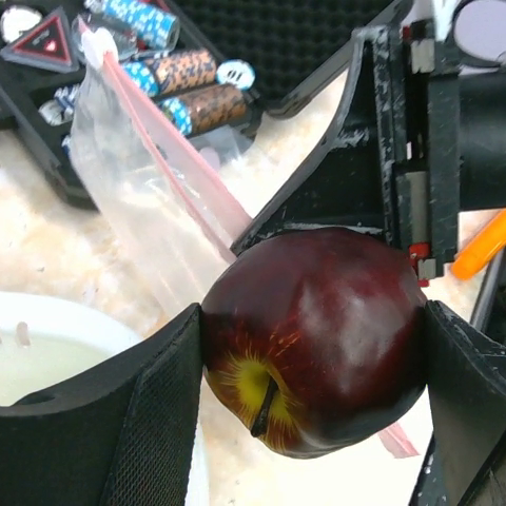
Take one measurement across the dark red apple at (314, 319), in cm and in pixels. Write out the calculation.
True size: about 6.4 cm
Endpoints: (314, 230), (314, 456)
Size in pixels = 456 - 230 = 226 px
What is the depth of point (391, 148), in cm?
17.1
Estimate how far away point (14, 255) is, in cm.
36.4
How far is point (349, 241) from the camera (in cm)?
13.5
